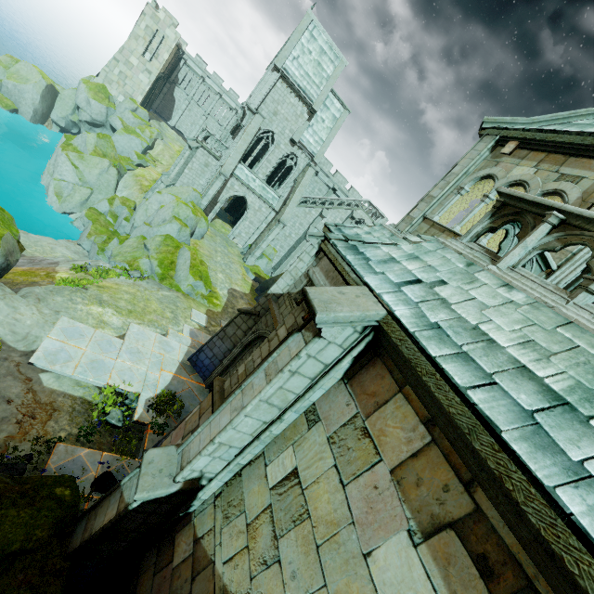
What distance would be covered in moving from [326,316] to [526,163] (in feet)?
25.9

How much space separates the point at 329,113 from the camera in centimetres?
3119

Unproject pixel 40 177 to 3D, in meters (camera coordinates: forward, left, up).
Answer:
(31.66, 27.35, 12.71)

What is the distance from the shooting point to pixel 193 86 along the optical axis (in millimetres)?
54938

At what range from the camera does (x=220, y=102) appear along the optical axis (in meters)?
57.1

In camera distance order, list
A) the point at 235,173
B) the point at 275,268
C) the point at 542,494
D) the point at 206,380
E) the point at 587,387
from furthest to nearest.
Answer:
the point at 275,268 > the point at 235,173 > the point at 206,380 > the point at 587,387 > the point at 542,494

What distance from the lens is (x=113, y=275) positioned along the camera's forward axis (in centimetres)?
1555

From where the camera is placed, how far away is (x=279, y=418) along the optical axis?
4.60 metres

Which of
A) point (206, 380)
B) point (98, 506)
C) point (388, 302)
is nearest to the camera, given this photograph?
point (388, 302)

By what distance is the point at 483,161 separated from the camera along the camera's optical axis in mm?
8914

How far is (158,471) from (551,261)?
8.21 m

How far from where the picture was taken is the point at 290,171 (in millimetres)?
34656

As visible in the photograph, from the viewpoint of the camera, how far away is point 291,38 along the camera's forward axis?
2641cm

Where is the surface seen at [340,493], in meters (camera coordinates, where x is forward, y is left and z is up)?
(3.54, -0.52, -2.34)

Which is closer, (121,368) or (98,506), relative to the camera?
(98,506)

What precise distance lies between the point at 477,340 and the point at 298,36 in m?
33.4

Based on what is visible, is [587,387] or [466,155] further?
[466,155]

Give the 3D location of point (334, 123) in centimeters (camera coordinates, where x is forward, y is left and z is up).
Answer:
(3173, -402, 1850)

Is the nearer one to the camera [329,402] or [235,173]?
[329,402]

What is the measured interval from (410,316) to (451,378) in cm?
100

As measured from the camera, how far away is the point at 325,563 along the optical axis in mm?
3270

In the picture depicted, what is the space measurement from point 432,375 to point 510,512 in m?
1.19

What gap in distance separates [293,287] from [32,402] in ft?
27.9
